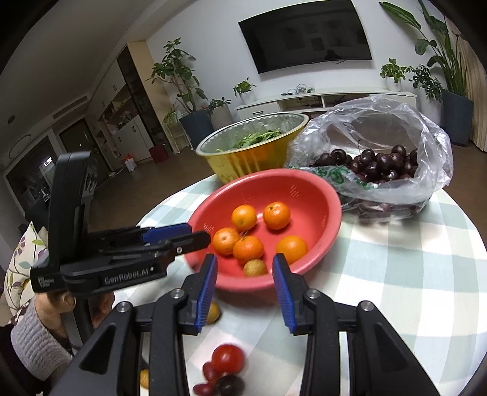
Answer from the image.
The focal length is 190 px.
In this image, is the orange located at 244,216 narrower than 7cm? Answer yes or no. yes
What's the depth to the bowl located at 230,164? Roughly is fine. About 32cm from the camera.
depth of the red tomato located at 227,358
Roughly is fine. I'd estimate 13cm.
